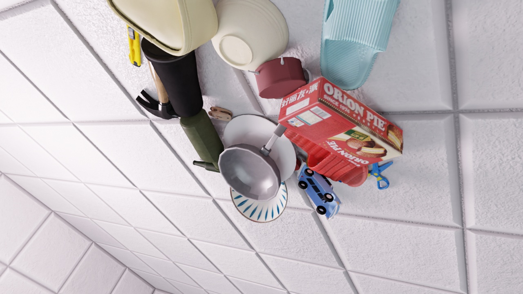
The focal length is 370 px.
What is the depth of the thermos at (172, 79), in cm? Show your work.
Edges: (144, 38), (187, 117)
Actual span across the view ≈ 19.6 cm
Apparent span = sqrt((187 - 144)^2 + (117 - 38)^2) = 90 px
Distance from the camera = focal length * actual span / apparent span = 370 * 19.6 / 90 = 80.6 cm
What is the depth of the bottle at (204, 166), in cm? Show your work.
Edges: (193, 164), (218, 169)
Actual span across the view ≈ 7.7 cm
Apparent span = sqrt((218 - 193)^2 + (169 - 164)^2) = 25 px
Distance from the camera = focal length * actual span / apparent span = 370 * 7.7 / 25 = 114.0 cm
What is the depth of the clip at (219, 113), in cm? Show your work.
Edges: (208, 111), (231, 119)
Actual span across the view ≈ 6.1 cm
Apparent span = sqrt((231 - 208)^2 + (119 - 111)^2) = 24 px
Distance from the camera = focal length * actual span / apparent span = 370 * 6.1 / 24 = 94.0 cm
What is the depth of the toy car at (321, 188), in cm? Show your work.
Edges: (301, 165), (335, 214)
Actual span across the view ≈ 14.3 cm
Apparent span = sqrt((335 - 301)^2 + (214 - 165)^2) = 60 px
Distance from the camera = focal length * actual span / apparent span = 370 * 14.3 / 60 = 88.2 cm
